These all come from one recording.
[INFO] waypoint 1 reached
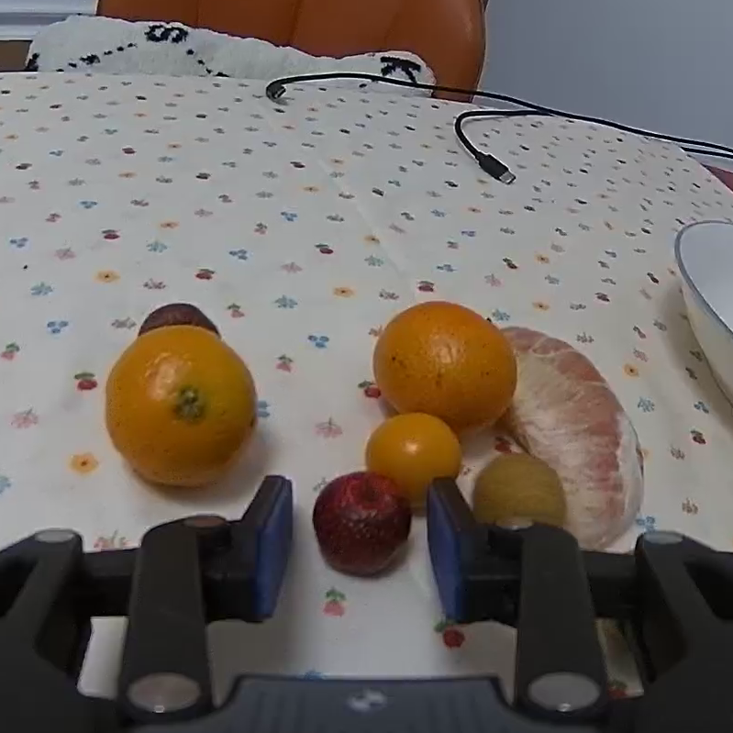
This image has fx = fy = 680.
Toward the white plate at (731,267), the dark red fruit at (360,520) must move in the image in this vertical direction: up.
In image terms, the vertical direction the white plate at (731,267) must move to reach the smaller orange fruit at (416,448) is down.
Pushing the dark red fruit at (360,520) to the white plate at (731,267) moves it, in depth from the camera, farther
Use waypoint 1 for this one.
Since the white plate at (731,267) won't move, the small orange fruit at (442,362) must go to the right in the image to meet it.
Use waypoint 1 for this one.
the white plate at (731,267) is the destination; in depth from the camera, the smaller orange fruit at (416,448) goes farther
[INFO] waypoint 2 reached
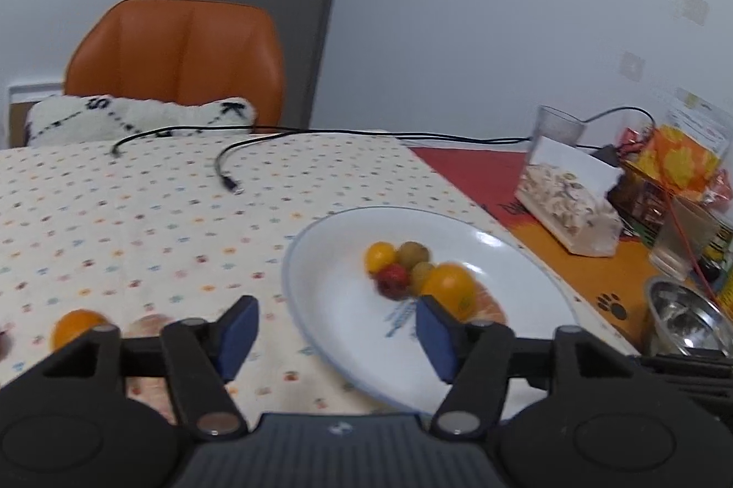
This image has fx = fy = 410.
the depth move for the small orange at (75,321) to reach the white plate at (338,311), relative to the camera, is farther
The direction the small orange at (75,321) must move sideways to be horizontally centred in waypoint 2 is right.
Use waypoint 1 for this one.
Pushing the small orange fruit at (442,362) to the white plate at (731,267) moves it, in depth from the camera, farther
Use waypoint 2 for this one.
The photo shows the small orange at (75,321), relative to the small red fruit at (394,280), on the left.
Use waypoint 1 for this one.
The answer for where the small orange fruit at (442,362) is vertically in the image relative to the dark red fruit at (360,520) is up.
